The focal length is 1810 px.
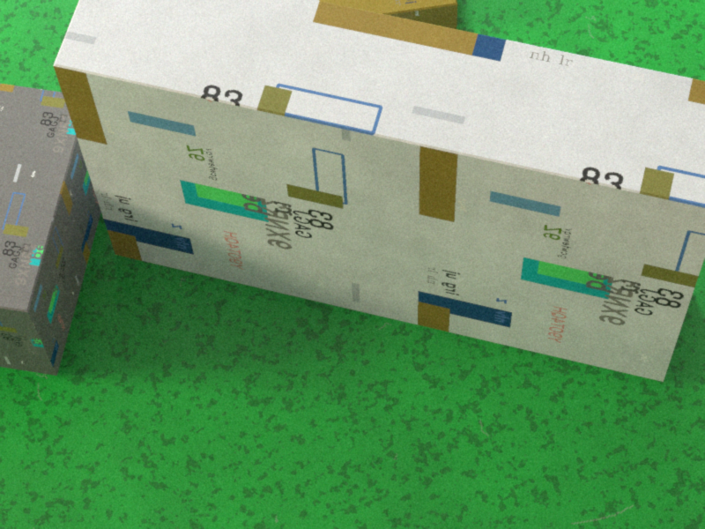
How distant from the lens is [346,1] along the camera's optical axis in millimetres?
987

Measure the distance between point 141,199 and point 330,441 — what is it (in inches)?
6.01

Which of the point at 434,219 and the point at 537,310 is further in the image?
the point at 537,310

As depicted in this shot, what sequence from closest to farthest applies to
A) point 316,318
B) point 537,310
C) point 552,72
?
1. point 552,72
2. point 537,310
3. point 316,318

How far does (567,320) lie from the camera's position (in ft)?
2.878

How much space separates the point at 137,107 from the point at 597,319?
24.3 cm

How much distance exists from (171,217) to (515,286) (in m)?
0.173

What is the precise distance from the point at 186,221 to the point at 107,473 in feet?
0.431

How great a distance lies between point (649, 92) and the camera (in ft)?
2.526

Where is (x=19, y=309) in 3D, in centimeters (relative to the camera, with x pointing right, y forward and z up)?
(-15.7, 85.2, -2.1)

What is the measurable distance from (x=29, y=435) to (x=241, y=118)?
22.7cm

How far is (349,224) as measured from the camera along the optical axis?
2.777 feet

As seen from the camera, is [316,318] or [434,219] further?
[316,318]

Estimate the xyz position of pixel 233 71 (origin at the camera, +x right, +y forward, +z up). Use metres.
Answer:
(-0.052, 0.780, 0.083)

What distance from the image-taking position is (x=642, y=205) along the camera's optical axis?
75.8cm

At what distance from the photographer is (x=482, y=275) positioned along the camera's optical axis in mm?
858

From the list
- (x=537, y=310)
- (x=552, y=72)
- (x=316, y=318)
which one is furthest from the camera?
(x=316, y=318)

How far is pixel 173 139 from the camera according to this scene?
817 mm

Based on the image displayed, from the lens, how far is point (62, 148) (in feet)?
2.918

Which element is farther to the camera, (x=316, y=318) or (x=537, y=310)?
(x=316, y=318)

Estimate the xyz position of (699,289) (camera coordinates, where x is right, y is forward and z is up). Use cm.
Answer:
(17.9, 93.4, -1.3)

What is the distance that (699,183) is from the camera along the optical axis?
750 millimetres

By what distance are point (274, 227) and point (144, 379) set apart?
4.50 inches
